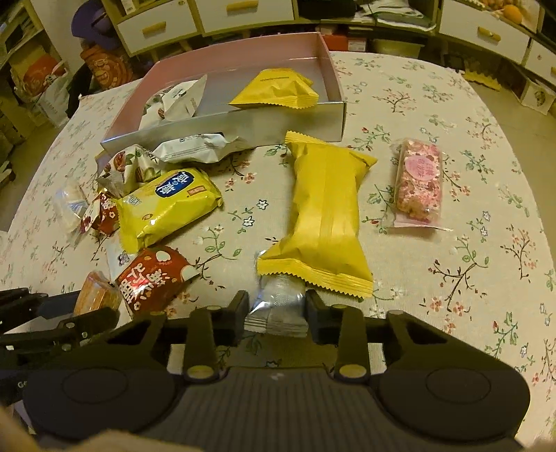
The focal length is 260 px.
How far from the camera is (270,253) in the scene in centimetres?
16.0

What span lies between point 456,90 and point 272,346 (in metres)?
0.398

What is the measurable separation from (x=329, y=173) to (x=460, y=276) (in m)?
0.127

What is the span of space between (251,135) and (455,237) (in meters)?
0.198

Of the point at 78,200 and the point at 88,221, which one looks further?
the point at 78,200

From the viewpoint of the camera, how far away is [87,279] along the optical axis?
7.08 inches

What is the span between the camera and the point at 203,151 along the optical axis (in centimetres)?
19.5

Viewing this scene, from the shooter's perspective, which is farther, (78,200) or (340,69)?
(340,69)

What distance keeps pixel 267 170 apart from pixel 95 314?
18.5 cm

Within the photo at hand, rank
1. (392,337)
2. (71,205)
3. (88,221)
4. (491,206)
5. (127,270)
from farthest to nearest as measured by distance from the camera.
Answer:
(71,205) > (88,221) > (491,206) > (127,270) > (392,337)

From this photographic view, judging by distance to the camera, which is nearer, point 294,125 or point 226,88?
point 294,125

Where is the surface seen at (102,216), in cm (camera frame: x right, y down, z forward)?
(-16.2, -1.9, 20.2)

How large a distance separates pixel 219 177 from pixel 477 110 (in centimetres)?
34.2

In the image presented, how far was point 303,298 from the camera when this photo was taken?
0.136m

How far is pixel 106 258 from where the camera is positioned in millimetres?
213

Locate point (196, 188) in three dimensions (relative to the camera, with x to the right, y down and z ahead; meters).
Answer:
(-0.062, -0.038, 0.194)

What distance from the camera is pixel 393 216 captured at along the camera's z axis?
188 mm

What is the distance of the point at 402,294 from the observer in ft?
0.528

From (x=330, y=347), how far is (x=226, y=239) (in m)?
0.110

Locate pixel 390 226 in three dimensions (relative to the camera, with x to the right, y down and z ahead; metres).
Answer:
(0.088, -0.008, 0.184)

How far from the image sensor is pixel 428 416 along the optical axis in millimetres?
36

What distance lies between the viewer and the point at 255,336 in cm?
16.1

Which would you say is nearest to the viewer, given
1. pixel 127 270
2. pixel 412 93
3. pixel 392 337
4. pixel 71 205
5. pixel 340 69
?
pixel 392 337
